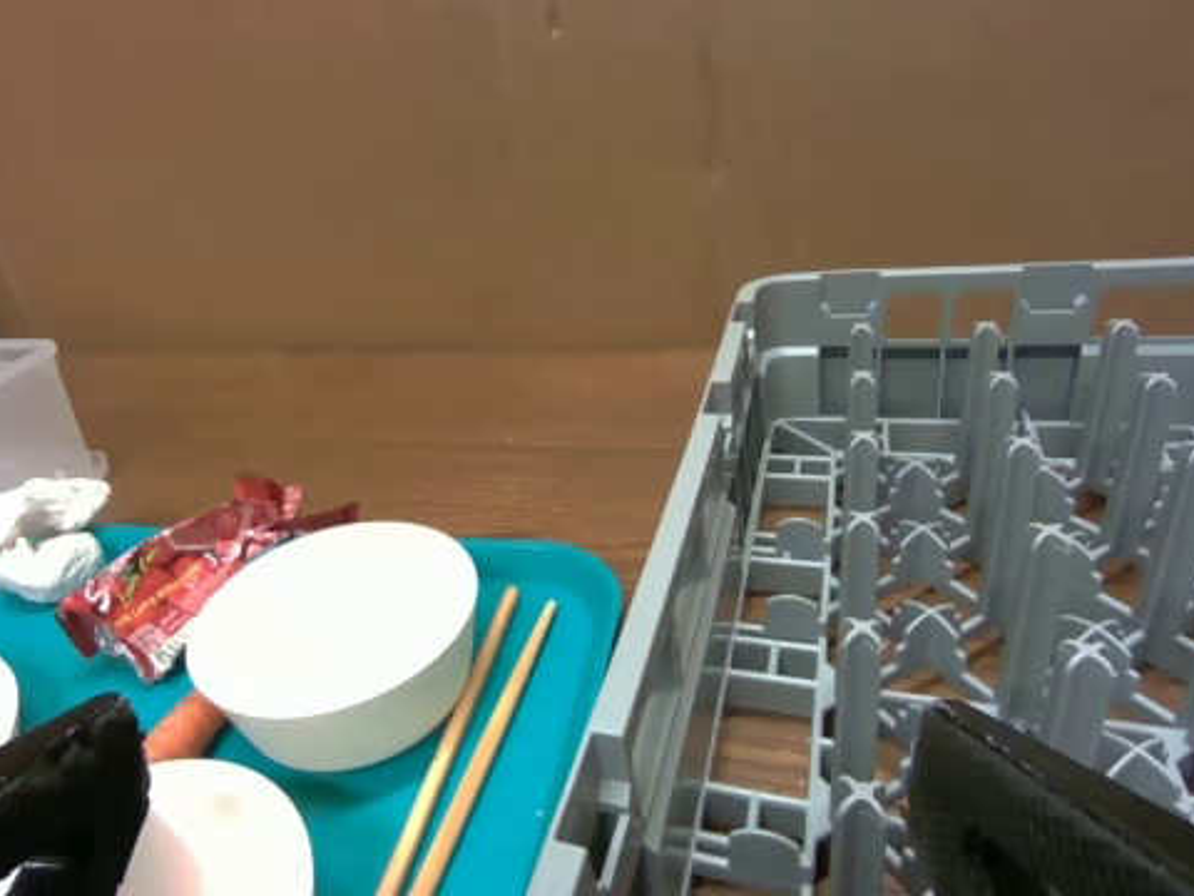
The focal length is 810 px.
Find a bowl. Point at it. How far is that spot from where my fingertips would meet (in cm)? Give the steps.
Where the fingertips would meet: pixel (523, 741), depth ≈ 9.5 cm
Bowl: pixel (329, 643), depth ≈ 32.9 cm
Forward = object depth - fingertip depth = 32.9 - 9.5 = 23.4 cm
Right of the fingertips ≈ -8.0 cm
Down from the fingertips ≈ 4.6 cm
Straight-line distance = √(forward² + right² + down²) = √(23.4² + (-8.0)² + 4.6²) = 25.2 cm
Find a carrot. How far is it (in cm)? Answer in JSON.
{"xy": [187, 730], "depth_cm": 32.3}
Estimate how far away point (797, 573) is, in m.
0.358
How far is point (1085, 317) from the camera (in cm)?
39.4
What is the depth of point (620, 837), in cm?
18.8
